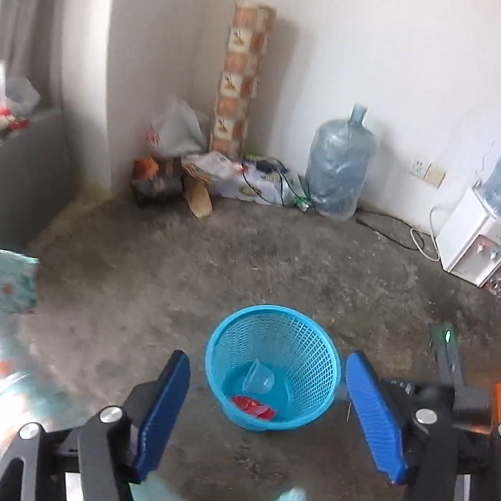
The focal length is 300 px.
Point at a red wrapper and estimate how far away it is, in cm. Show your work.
Location: (252, 406)
Edge pixels: (231, 398), (274, 416)
Size in pixels = sqrt((274 - 231)^2 + (416 - 398)^2) = 47 px
True size: about 10.6 cm
Depth = focal length * true size / size in pixels = 300 * 10.6 / 47 = 67.7 cm
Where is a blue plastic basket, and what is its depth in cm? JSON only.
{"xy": [303, 347], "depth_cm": 64.2}
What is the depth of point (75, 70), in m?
0.713
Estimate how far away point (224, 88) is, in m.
1.014
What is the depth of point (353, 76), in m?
1.009
